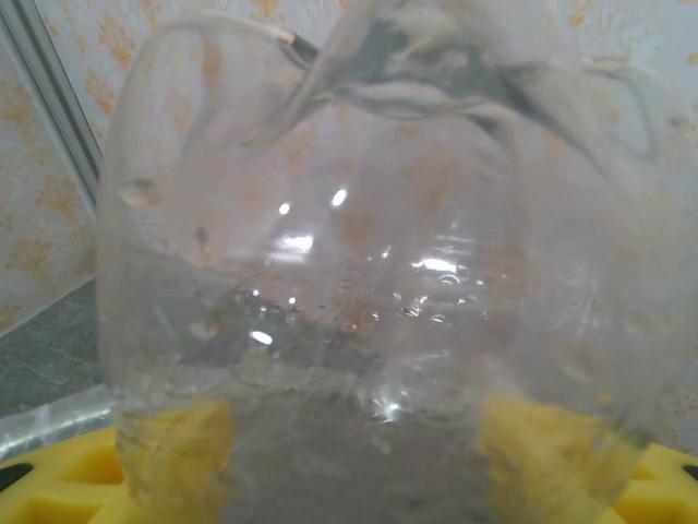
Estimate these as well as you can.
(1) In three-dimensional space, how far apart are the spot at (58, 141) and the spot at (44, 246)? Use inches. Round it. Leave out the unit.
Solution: 6
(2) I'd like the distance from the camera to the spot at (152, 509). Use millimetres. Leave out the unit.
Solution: 56
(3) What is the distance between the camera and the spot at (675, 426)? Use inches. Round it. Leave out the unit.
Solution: 13
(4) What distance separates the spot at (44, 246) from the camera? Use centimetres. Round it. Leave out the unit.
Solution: 59
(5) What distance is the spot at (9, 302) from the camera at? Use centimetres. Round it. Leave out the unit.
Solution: 57
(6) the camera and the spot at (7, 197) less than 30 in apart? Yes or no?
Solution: Yes
